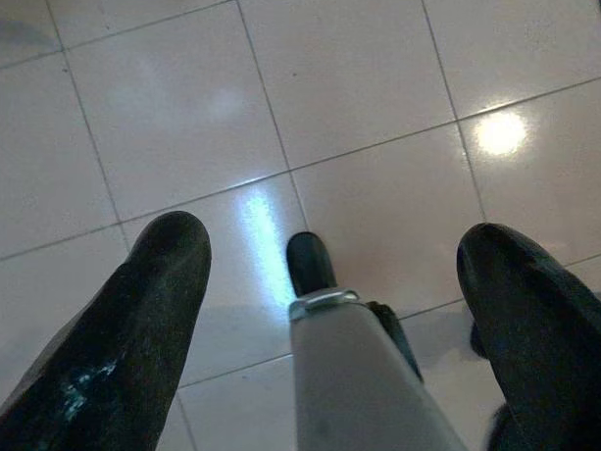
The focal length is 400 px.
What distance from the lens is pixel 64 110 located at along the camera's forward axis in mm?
636

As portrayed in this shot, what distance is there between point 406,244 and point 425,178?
0.376 feet

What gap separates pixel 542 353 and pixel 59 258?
0.73 m

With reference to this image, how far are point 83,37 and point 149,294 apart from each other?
0.72 m

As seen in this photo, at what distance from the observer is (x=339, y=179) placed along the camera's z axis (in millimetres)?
651

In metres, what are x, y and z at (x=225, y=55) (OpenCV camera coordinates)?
(-0.122, -0.278, 0.637)

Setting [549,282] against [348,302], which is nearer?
[549,282]

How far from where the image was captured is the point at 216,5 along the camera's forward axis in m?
0.63

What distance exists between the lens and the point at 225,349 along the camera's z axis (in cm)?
65.6

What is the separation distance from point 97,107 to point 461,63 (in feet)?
1.99

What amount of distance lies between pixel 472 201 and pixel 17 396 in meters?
0.69

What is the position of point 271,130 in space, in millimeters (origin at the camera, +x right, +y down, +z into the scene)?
(-49, -156, 645)

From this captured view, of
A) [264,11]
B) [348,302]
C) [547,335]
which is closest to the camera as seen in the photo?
[547,335]

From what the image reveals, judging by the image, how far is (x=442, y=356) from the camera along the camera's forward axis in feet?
2.17

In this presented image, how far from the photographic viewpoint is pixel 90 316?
64 mm

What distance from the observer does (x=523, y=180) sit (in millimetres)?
658

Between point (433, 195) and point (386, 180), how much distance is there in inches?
3.31

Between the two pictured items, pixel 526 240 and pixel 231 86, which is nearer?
pixel 526 240

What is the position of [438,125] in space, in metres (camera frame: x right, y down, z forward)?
(0.231, -0.167, 0.652)

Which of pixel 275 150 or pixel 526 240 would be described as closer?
pixel 526 240

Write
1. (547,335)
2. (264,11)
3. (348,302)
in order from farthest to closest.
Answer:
(264,11) > (348,302) > (547,335)

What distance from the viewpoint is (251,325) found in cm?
65.5

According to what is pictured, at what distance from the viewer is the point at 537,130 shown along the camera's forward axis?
0.66 m
